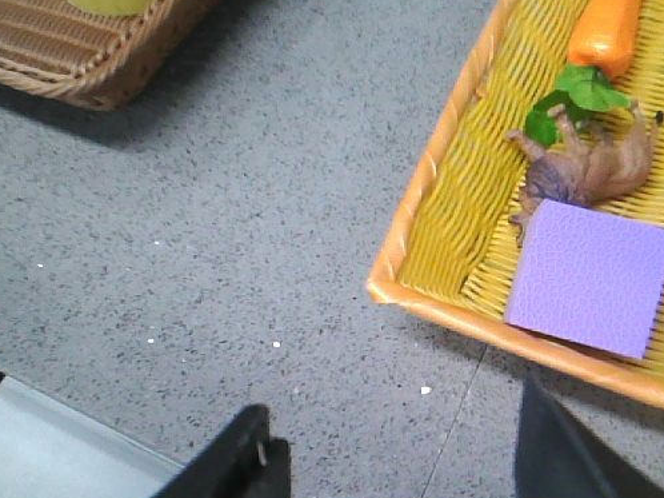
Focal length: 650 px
Prompt: Suppose the image is cut down the middle and the two halves trade places. Would the purple block at (591, 279) then sit in the right-hand half?
Response: No.

Prompt: A crop window starts centred on the image; to move it farther from the toy carrot, should it slide right or left?
Response: Left.

Prompt: If you push the toy carrot sideways from its left side, as seen from the camera, does it move away from the gripper or toward the gripper?
Response: Away from the gripper.

Prompt: To crop the purple block at (591, 279) out of the photo while keeping the toy carrot, which edge should you trim from: top or bottom?
Response: Bottom.

